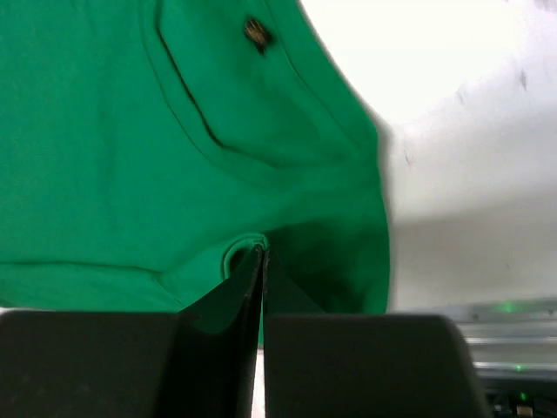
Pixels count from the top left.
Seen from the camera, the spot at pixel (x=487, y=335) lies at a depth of 191 mm.
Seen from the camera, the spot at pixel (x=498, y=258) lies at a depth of 169 mm.
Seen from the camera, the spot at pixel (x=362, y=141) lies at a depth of 171 mm.
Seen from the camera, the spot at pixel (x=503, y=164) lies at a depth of 149 mm.
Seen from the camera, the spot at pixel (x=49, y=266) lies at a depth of 354 mm.
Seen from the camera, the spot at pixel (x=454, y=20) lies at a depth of 134 mm.
